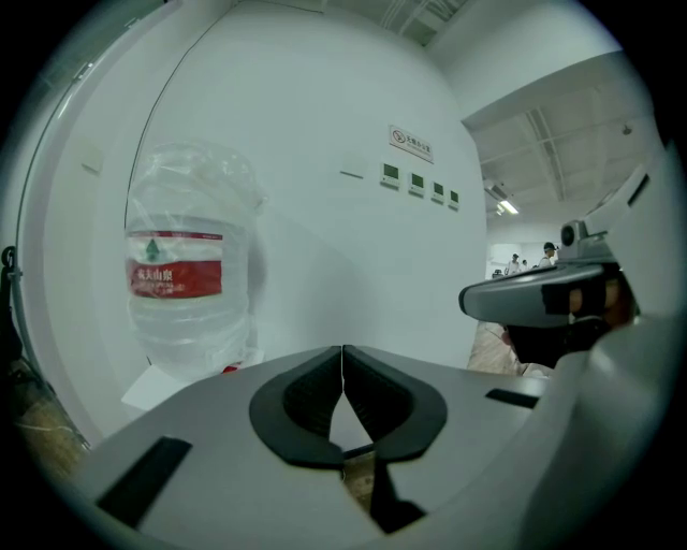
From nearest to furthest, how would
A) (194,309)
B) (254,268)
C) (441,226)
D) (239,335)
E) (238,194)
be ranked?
1. (194,309)
2. (238,194)
3. (239,335)
4. (254,268)
5. (441,226)

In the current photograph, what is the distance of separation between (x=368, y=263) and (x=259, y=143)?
0.50 meters

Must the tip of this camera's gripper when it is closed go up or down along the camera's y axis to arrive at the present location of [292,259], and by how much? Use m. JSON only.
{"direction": "up", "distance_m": 0.089}

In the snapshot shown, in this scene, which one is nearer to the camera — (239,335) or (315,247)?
(239,335)

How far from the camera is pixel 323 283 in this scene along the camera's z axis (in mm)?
473

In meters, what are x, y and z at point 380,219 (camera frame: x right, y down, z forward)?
(0.124, -0.175, 0.516)

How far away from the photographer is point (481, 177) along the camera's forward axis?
73.9 centimetres

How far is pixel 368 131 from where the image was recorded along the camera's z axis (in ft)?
1.56

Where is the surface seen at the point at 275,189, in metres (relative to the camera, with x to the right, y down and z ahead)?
(-0.188, -0.231, 0.403)

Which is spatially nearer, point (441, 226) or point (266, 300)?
point (266, 300)

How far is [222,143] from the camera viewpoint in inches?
13.00

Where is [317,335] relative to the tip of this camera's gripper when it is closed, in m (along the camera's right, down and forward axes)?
(-0.088, 0.144, 0.370)

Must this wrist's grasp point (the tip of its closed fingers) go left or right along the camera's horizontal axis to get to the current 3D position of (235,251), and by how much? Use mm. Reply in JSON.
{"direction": "left", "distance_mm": 195}

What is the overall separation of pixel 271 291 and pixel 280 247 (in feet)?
0.41

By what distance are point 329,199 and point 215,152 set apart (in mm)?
375

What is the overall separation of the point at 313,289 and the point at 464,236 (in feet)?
2.46

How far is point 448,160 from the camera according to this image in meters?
0.62

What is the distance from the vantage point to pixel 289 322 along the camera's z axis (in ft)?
1.48

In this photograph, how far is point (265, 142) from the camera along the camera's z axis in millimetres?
373

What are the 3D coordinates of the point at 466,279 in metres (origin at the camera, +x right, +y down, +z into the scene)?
(0.629, 0.038, 0.709)

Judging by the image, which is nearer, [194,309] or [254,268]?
[194,309]

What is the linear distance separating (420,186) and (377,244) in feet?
1.05

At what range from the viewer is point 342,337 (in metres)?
0.51

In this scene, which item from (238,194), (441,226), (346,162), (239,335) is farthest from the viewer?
(441,226)

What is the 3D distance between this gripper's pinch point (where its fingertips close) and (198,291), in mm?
240

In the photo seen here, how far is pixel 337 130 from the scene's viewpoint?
43.9cm

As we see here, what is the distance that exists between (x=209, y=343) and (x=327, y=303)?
0.32 metres
